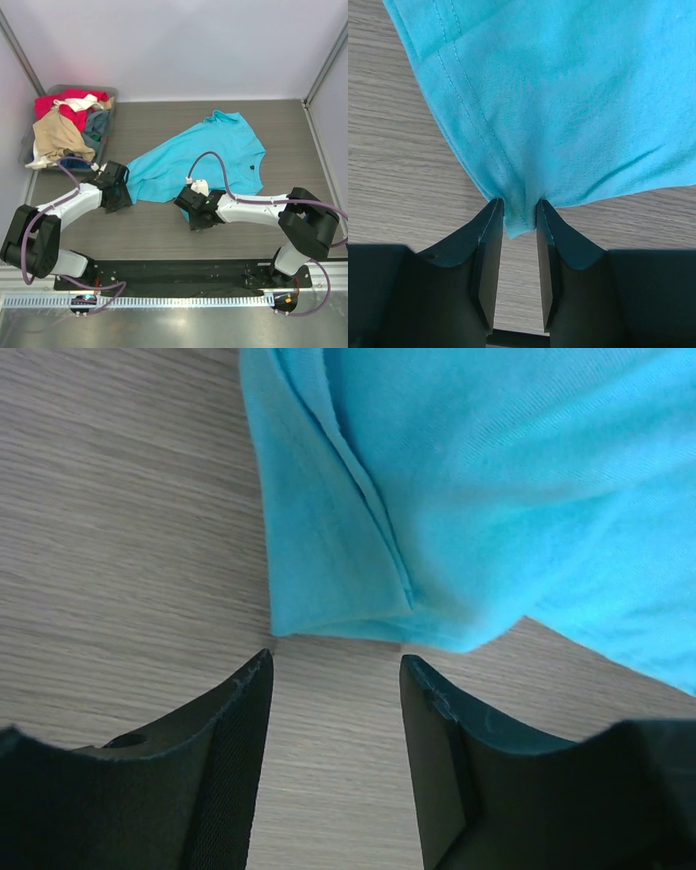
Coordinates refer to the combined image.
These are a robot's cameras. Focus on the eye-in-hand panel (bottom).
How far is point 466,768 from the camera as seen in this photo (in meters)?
0.073

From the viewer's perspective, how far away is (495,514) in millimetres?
117

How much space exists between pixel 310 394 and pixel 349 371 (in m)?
0.011

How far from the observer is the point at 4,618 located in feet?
0.448

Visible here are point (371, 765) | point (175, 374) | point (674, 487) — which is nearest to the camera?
point (175, 374)

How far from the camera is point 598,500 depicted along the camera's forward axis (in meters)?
0.124

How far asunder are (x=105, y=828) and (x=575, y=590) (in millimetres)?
152

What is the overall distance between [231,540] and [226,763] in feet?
0.234

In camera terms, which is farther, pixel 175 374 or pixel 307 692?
pixel 307 692

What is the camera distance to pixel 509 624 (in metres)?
0.137

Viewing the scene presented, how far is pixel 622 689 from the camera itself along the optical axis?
0.182m

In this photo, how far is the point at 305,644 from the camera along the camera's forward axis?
0.154 meters

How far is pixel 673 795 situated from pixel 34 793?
0.054 m

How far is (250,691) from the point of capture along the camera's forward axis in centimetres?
11.0

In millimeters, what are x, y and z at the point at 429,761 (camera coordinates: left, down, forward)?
(-19, 36, 102)

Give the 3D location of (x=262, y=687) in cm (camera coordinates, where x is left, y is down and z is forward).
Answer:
(2.6, 2.3, 12.7)

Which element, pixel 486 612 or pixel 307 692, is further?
pixel 307 692

